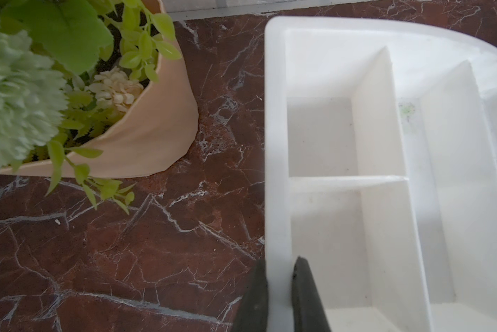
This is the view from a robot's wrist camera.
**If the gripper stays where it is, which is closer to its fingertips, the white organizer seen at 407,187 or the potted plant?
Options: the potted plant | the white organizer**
the white organizer

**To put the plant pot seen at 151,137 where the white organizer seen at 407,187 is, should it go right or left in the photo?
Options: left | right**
right

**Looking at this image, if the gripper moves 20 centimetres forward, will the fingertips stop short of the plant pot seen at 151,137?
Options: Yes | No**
No

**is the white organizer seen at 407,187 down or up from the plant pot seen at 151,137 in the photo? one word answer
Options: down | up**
down

